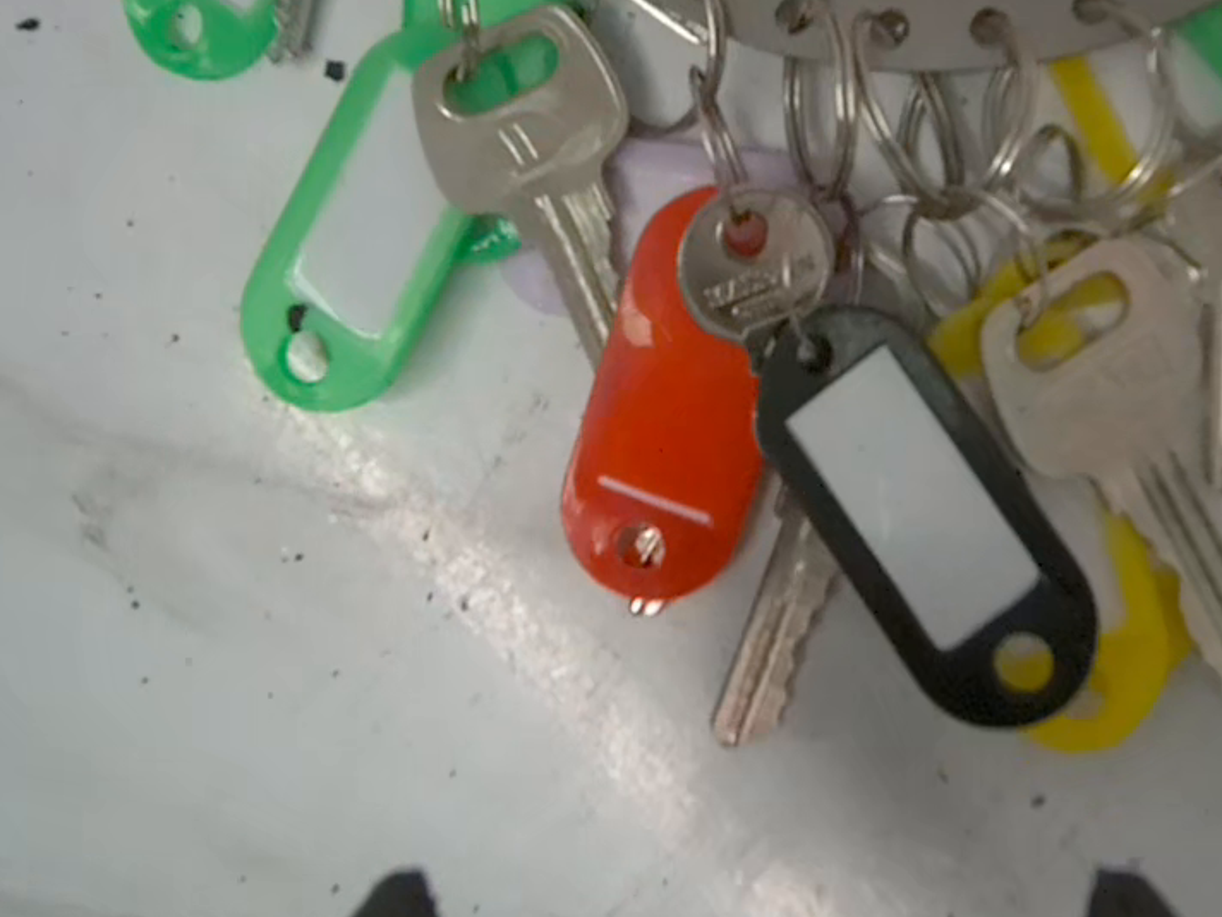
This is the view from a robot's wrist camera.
<question>If someone looked at this image through the back of the sheet, on which side of the red tag seen at <665, 466> would they see the black tag seen at <893, 466>, left or right?
Options: left | right</question>
<answer>left</answer>
<question>When shrinking the frame from the right edge only, which survives the crop longest, the silver key seen at <1099, 416> or the red tag seen at <665, 466>?
Options: the red tag | the silver key</question>
<answer>the red tag</answer>
<question>Dragging the silver key seen at <1099, 416> to the left in the image: toward the centre or away from the centre?
Options: away from the centre | toward the centre</question>
<answer>toward the centre</answer>
